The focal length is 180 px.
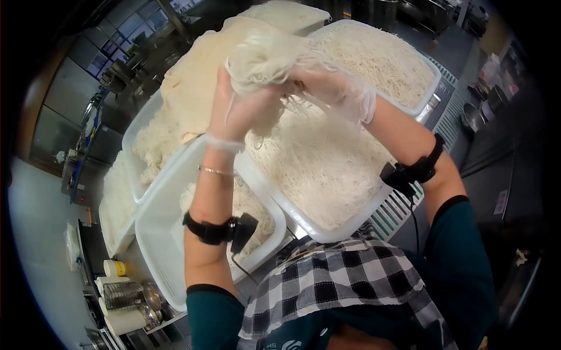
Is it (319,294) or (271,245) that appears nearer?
(319,294)

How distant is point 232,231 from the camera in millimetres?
264

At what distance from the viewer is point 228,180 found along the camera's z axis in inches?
9.52

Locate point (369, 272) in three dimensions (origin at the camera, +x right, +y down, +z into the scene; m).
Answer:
(0.113, 0.119, 0.185)

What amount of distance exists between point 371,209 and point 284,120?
0.33 meters

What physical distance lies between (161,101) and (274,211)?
83.3 centimetres

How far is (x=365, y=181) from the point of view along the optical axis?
0.40 m

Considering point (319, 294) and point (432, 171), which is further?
point (432, 171)

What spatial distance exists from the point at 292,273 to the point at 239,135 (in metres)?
0.20

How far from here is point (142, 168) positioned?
2.232 feet

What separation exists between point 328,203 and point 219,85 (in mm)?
359

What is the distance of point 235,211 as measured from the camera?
1.874ft

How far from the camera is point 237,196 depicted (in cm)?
59.4

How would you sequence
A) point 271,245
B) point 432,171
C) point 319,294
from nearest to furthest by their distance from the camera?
point 319,294, point 432,171, point 271,245

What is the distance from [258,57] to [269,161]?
0.34 meters

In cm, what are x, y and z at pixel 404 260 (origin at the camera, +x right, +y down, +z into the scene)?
(16.5, 11.0, 18.1)

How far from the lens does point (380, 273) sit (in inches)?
6.91

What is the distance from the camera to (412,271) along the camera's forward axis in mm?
155

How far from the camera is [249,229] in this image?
0.867ft

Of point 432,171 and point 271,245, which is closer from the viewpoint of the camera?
point 432,171

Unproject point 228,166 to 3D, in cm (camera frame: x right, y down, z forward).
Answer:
(-6.8, -1.6, 22.9)

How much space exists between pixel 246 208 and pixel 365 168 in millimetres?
380

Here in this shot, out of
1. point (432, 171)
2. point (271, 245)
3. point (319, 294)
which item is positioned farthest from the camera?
point (271, 245)
